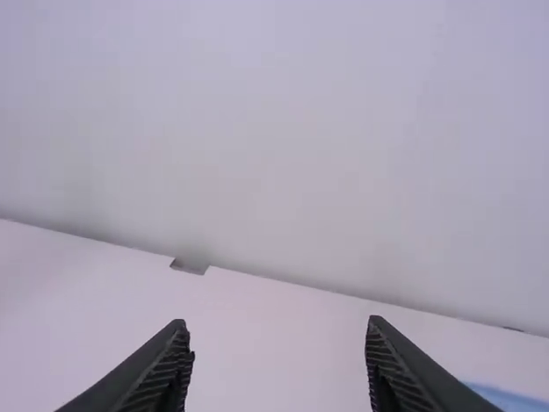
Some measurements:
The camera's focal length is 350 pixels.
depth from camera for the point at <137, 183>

Roughly 62.3 cm.

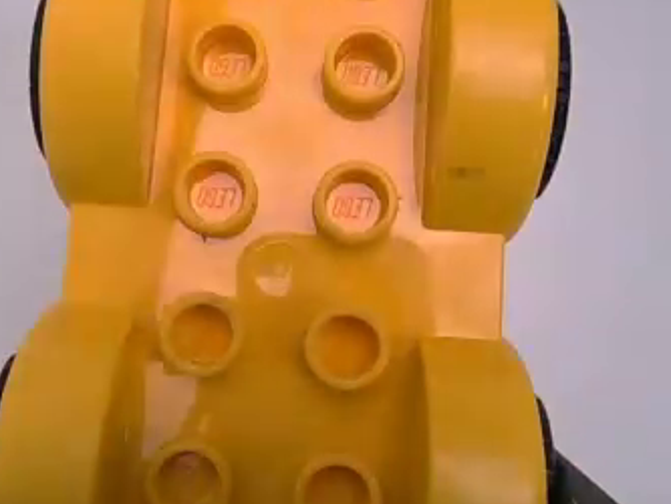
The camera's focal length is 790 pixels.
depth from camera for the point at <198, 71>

Roughly 8.4 cm.

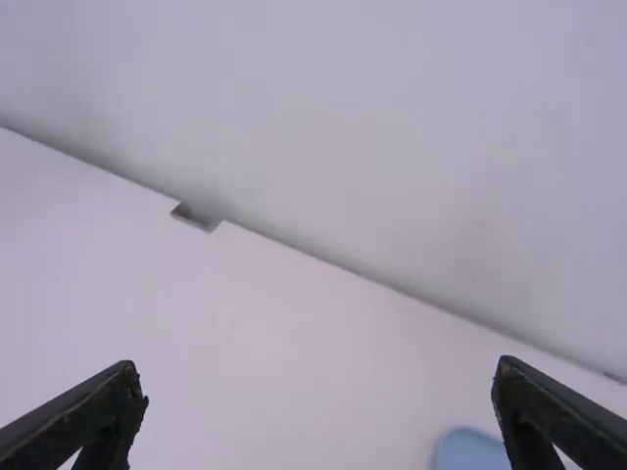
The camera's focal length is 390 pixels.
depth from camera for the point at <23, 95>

Roughly 54.6 cm.

